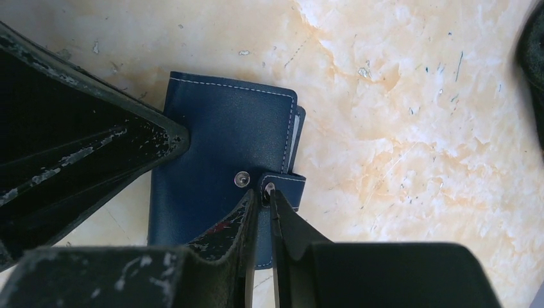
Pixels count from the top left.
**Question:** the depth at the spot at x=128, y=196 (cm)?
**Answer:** It's about 14.5 centimeters away.

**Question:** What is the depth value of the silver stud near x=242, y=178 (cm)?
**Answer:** Looks like 15.3 centimeters.

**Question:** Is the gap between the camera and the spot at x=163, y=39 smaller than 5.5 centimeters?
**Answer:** no

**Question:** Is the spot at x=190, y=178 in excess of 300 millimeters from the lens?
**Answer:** no

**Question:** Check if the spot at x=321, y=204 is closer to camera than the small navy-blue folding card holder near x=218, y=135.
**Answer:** no

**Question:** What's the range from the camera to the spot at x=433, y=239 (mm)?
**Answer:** Around 265 millimeters.

